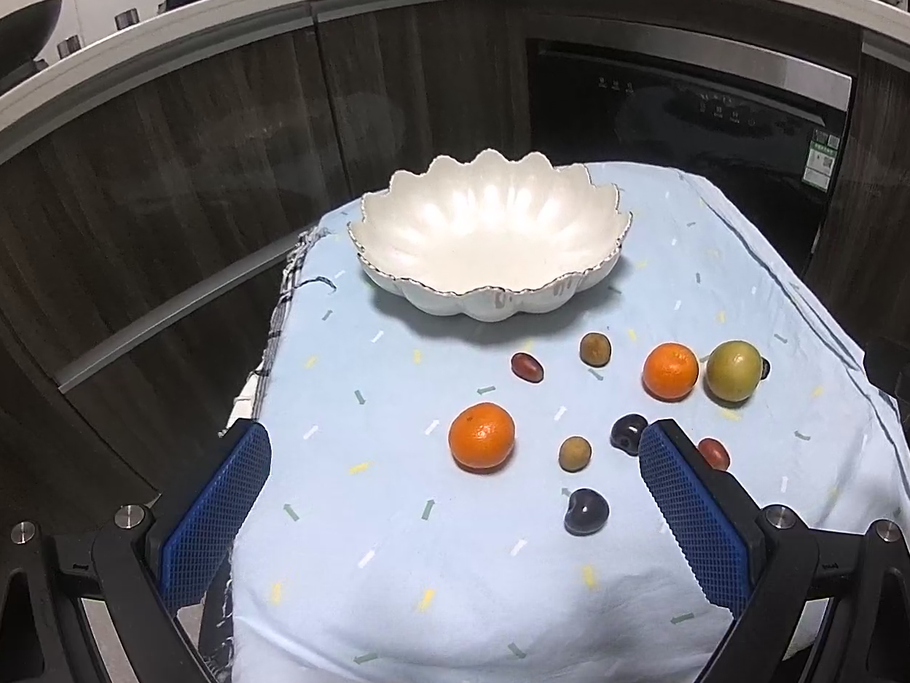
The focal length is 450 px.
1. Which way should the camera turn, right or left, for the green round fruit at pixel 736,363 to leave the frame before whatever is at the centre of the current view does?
left
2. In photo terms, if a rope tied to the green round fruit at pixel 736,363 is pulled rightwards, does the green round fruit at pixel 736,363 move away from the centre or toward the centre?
away from the centre
